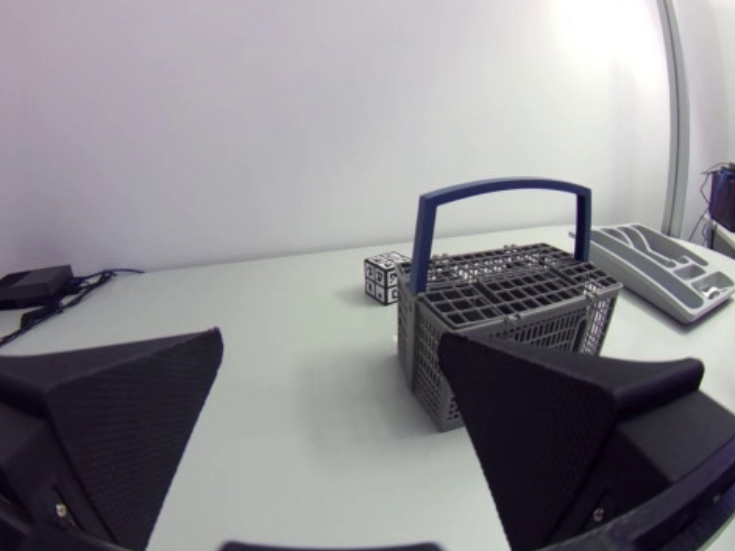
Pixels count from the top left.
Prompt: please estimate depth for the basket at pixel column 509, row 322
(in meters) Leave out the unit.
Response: 0.265

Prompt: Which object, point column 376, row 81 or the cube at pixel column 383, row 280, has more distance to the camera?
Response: point column 376, row 81

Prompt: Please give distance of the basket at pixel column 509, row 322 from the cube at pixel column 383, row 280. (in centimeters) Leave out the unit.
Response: 29.1

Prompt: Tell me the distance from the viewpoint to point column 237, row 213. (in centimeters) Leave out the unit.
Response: 72.9

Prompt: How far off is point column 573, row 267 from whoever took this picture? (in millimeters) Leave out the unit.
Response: 349

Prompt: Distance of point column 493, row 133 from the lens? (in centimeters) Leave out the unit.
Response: 79.7

